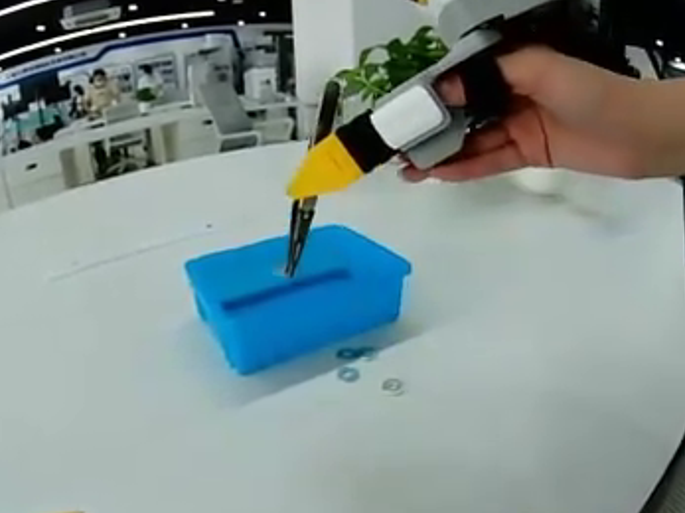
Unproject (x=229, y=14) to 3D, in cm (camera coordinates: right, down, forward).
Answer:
(-138.7, -330.6, 478.1)

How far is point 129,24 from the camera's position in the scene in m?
4.226

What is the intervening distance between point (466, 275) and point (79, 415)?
1.313 feet

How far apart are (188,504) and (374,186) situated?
633 mm

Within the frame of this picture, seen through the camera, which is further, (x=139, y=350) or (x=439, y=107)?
(x=139, y=350)

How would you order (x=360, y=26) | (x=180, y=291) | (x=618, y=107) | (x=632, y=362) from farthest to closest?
(x=360, y=26) > (x=180, y=291) > (x=632, y=362) > (x=618, y=107)

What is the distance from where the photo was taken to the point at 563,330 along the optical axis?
354mm

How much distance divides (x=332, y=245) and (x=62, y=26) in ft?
18.013

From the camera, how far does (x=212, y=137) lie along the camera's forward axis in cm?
248.6

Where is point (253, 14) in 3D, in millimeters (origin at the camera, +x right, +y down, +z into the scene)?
(-1092, -3331, 4894)

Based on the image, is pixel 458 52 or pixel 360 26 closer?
pixel 458 52

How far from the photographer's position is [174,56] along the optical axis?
474.2 centimetres

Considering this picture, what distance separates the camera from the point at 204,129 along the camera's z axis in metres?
2.498

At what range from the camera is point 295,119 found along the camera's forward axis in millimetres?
3260

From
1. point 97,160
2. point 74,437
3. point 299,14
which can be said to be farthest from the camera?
point 97,160

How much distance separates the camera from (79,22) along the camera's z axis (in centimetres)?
372.6

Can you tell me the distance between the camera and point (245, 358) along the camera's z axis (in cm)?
29.0

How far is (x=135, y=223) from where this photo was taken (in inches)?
24.23

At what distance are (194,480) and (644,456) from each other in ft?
1.019

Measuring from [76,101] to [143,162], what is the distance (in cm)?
129.1

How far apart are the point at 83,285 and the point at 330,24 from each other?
3022 millimetres

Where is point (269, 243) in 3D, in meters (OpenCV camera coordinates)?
(-0.069, -0.013, 0.395)

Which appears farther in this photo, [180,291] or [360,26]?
[360,26]
